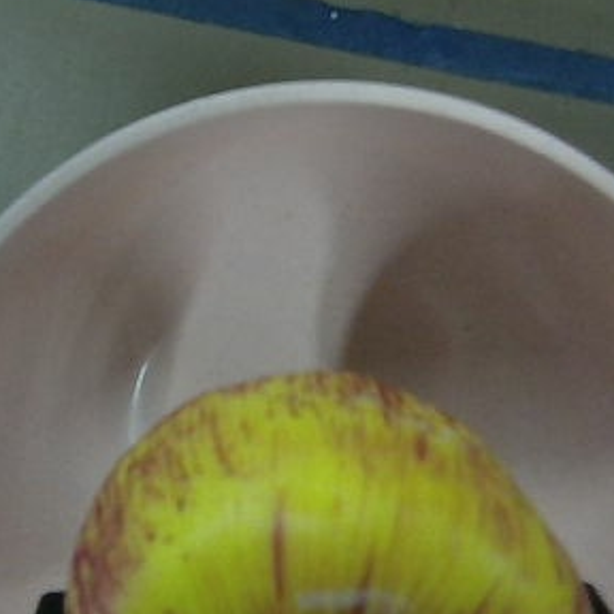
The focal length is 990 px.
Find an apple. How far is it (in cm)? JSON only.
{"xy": [322, 593], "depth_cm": 11.8}
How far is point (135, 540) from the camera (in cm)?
11.8
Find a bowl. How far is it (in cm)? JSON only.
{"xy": [404, 235], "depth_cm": 21.0}
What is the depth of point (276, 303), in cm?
22.5
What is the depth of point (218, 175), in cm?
20.2
